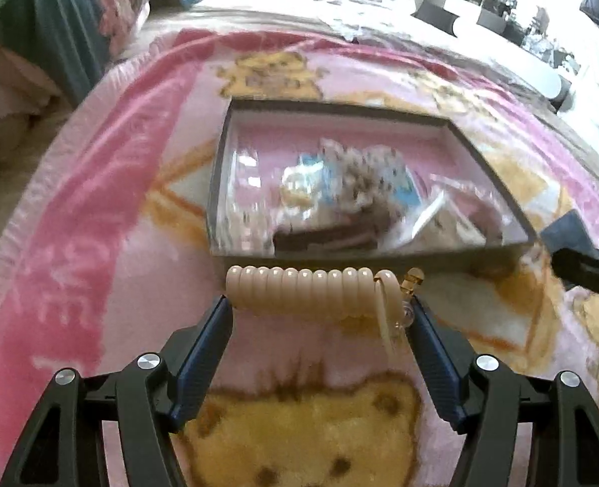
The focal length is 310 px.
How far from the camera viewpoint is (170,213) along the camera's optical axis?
264mm

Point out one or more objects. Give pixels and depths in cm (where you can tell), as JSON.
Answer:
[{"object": "pink blanket", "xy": [80, 256], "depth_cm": 21.8}, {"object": "cream coiled hair tie", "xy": [308, 293]}]

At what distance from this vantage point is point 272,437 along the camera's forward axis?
155 millimetres

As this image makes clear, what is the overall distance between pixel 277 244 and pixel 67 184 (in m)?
0.252

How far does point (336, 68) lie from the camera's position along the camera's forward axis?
535 millimetres

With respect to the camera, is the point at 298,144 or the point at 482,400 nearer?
the point at 482,400

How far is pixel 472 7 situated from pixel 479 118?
2063 millimetres

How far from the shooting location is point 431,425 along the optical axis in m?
0.162

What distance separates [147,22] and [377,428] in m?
1.140

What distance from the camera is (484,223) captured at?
0.255m

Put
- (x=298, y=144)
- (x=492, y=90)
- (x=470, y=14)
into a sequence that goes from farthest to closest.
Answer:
(x=470, y=14), (x=492, y=90), (x=298, y=144)

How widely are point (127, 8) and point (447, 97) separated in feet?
2.085

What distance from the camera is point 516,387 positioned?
0.059 meters

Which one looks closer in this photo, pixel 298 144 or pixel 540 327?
pixel 540 327

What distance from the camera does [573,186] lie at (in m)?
0.410

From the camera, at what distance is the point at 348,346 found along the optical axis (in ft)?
0.658

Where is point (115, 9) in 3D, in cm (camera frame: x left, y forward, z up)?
(29.7, 31.4, 35.6)

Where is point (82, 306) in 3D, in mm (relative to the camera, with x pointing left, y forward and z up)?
(166, 191, -50)
